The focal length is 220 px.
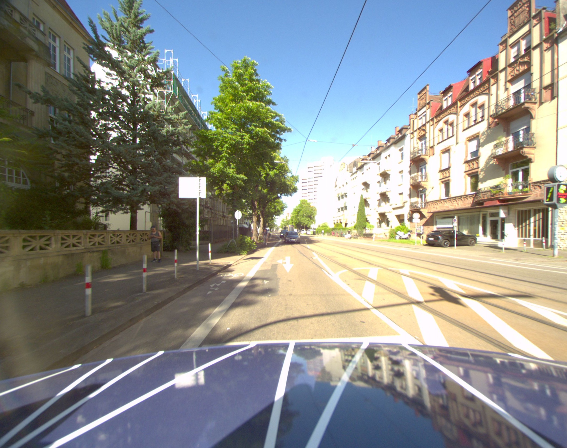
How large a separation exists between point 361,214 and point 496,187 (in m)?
18.9

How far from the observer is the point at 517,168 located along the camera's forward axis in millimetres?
18982

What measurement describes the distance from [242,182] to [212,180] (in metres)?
2.52

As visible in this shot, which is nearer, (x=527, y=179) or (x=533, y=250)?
(x=533, y=250)

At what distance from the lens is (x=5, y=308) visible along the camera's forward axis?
461 centimetres

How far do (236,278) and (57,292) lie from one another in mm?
4577

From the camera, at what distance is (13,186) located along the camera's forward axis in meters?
9.23

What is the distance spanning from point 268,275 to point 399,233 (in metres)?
27.5

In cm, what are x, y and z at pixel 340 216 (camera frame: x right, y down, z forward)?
(1555, -188, 5885)

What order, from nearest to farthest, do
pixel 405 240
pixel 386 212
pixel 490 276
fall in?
1. pixel 490 276
2. pixel 405 240
3. pixel 386 212

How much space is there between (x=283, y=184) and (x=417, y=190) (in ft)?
61.4

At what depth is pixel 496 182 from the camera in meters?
18.9

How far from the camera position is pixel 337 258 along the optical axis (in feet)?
39.9

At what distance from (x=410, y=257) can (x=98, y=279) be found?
14.7 meters

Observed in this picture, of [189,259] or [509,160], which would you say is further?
[509,160]

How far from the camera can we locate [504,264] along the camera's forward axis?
10773mm

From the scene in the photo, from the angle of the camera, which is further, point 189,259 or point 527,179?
point 527,179

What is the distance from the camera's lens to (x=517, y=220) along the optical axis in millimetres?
17314

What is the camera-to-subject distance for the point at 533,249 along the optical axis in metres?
15.5

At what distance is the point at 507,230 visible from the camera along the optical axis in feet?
58.1

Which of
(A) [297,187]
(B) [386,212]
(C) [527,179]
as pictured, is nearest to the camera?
(C) [527,179]

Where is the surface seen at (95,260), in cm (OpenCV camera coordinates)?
(-637, 126, 771)

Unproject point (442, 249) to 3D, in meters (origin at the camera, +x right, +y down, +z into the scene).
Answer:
(13.70, 2.16, 18.07)
